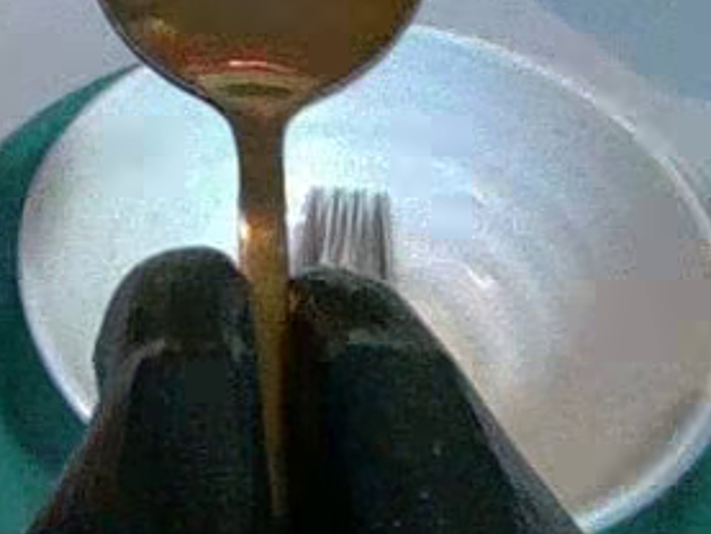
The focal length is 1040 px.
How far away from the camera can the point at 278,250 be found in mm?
103

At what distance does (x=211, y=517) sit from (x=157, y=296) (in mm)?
27

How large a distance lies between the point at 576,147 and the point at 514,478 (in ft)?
0.619

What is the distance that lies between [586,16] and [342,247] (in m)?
0.173

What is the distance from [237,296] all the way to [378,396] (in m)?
0.019

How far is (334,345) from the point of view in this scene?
8.0 centimetres

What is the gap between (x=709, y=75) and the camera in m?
0.364

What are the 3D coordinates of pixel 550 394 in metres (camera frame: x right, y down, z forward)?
(0.041, 0.027, 0.234)

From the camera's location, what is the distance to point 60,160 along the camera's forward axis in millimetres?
220

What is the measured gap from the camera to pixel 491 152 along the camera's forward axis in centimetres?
26.0

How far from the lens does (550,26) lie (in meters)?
0.380

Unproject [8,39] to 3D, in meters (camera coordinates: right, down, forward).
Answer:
(-0.122, -0.081, 0.353)

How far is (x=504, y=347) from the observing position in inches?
9.71

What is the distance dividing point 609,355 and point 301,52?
13.5cm

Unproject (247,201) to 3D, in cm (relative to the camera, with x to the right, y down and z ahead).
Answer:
(-1.1, -0.7, 10.8)

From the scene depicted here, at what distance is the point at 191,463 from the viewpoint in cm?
6.4

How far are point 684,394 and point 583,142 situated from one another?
0.068m

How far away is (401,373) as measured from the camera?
7.6cm
